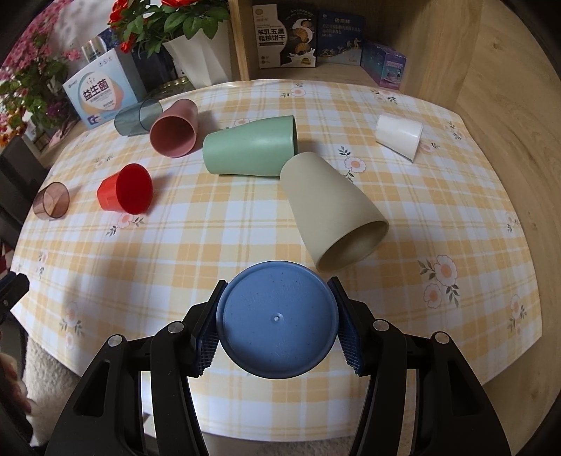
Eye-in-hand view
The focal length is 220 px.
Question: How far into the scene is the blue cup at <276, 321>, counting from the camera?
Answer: Estimated at 8.8 centimeters.

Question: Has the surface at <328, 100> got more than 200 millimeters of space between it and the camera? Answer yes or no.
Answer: yes

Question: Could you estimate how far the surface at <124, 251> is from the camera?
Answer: About 22.4 centimeters from the camera.

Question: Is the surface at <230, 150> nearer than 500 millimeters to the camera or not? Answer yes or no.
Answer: yes

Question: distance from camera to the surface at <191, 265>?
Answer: Around 21.2 centimeters.

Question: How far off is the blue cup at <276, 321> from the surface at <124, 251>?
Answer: I get 23.6 centimeters.

